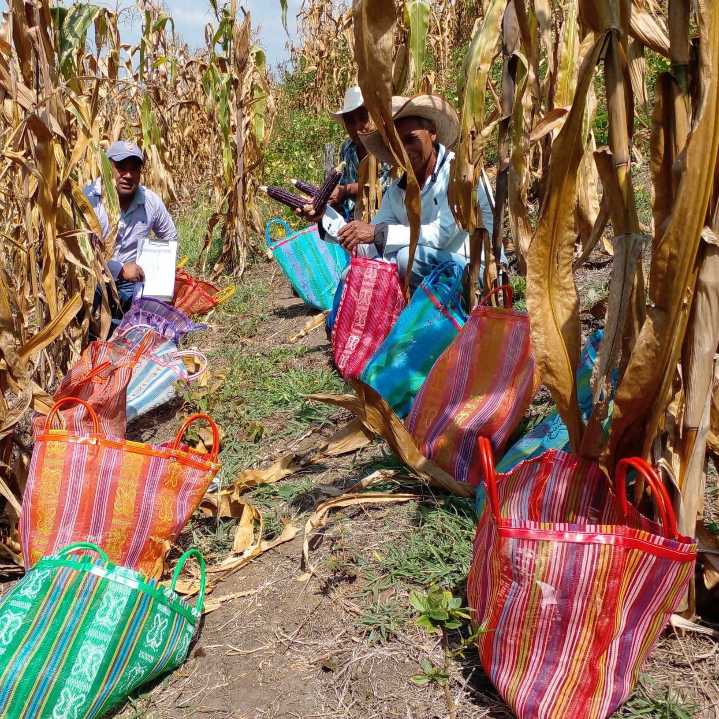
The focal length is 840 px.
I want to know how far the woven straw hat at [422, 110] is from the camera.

2.52 metres.

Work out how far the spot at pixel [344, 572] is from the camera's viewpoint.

1.86 metres.

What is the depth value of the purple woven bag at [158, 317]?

3.15 metres.

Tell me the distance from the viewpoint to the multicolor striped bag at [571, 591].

1.31 metres.

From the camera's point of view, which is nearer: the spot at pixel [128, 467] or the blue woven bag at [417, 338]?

The spot at pixel [128, 467].

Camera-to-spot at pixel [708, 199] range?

1.27 metres.

